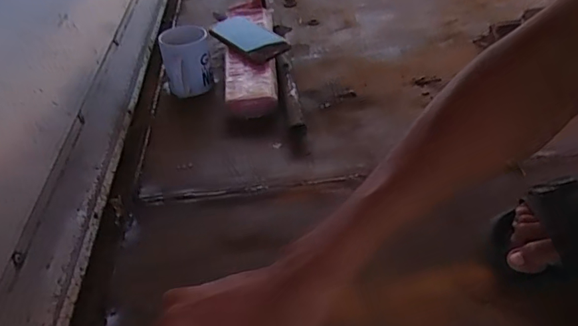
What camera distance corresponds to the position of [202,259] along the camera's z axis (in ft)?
1.921

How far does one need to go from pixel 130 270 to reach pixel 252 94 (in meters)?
0.357

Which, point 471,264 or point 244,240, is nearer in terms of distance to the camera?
point 471,264

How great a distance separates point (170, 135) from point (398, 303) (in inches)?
17.46

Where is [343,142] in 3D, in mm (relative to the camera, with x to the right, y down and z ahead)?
(83, -31, 769)

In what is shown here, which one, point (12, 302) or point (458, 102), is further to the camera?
point (12, 302)

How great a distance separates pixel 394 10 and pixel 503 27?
28.9 cm

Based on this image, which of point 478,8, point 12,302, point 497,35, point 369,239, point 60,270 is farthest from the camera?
point 478,8

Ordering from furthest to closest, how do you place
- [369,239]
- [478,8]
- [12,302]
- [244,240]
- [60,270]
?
1. [478,8]
2. [244,240]
3. [60,270]
4. [12,302]
5. [369,239]

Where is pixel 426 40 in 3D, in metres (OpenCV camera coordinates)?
(0.287, -0.253, 1.045)

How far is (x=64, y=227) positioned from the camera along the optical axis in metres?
0.565

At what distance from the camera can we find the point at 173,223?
2.040 ft

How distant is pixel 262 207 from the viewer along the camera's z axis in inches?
25.31

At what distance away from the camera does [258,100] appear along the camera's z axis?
31.93 inches

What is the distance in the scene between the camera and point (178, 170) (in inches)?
27.96

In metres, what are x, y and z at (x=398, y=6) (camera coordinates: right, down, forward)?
(0.261, -0.371, 1.193)

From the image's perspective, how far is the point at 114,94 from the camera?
810 mm

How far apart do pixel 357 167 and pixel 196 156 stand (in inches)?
9.19

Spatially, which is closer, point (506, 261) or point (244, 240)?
point (506, 261)

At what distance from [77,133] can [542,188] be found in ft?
1.885

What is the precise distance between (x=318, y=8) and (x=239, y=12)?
22.5 centimetres

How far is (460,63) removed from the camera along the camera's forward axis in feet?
3.103

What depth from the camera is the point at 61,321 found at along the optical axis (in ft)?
1.672
